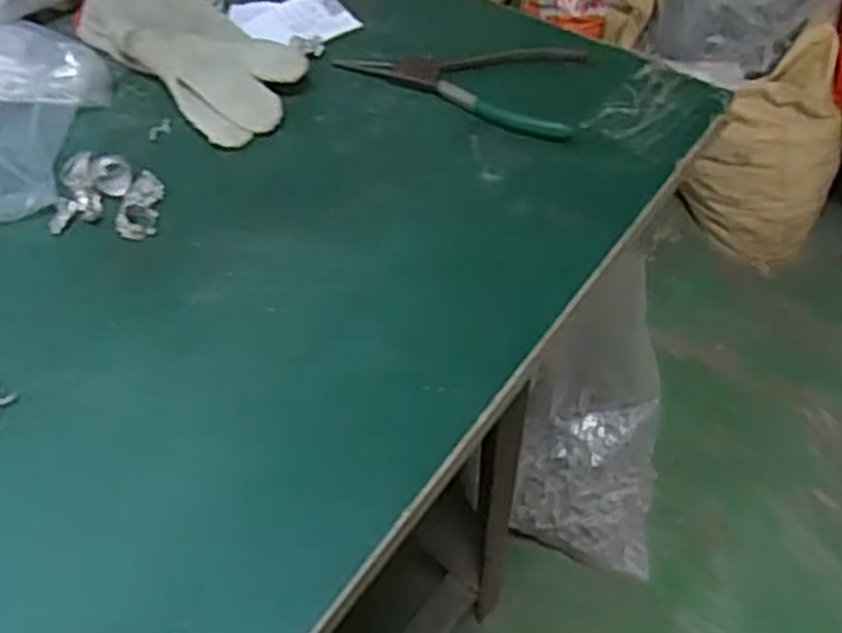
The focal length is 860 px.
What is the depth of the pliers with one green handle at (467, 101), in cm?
57.3
